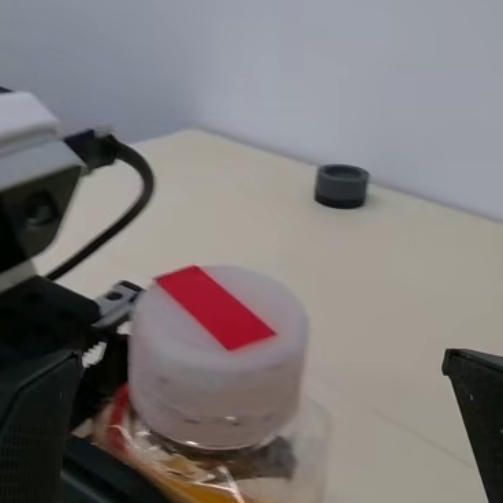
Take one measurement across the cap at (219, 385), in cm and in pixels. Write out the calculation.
Actual size ≈ 4.6 cm
Edges: (219, 265), (219, 451)
Size in the image = 451 - 265 = 186 px
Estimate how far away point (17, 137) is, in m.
0.14
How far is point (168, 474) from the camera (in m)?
0.12
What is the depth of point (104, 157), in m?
0.19
